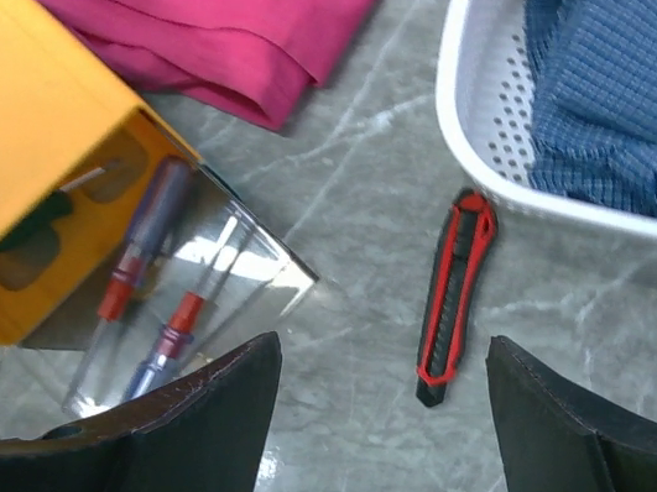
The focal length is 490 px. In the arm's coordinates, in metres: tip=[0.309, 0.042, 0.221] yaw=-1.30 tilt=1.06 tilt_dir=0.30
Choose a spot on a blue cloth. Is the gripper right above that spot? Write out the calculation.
Blue cloth: pixel (648, 92)
Spot straight below the gripper: (409, 364)
Gap right in the picture ~ 0.166 m
Gap up in the picture ~ 0.182 m
Picture right, in the arm's axes = (cos(yaw), sin(yaw)) = (cos(-1.30), sin(-1.30)) = (0.267, -0.964)
Picture up, in the arm's axes = (-sin(yaw), cos(yaw)) = (0.964, 0.267)
Move = gap right * picture right + gap up * picture up = 0.166 * (0.267, -0.964) + 0.182 * (0.964, 0.267) = (0.220, -0.111) m
New position = tip + move = (0.309, 0.042) + (0.220, -0.111) = (0.529, -0.069) m
Distance to move = sqrt(0.220**2 + (-0.111)**2) = 0.246 m
Lined up (within 0.02 m)? 0.246 >= 0.02, so no
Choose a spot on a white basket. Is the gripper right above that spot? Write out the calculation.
White basket: pixel (463, 129)
Spot straight below the gripper: (409, 364)
Gap right in the picture ~ 0.037 m
Gap up in the picture ~ 0.139 m
Picture right, in the arm's axes = (cos(yaw), sin(yaw)) = (cos(-1.30), sin(-1.30)) = (0.267, -0.964)
Picture up, in the arm's axes = (-sin(yaw), cos(yaw)) = (0.964, 0.267)
Move = gap right * picture right + gap up * picture up = 0.037 * (0.267, -0.964) + 0.139 * (0.964, 0.267) = (0.144, 0.001) m
New position = tip + move = (0.309, 0.042) + (0.144, 0.001) = (0.453, 0.043) m
Distance to move = sqrt(0.144**2 + 0.001**2) = 0.144 m
Lined up (within 0.02 m)? 0.144 >= 0.02, so no
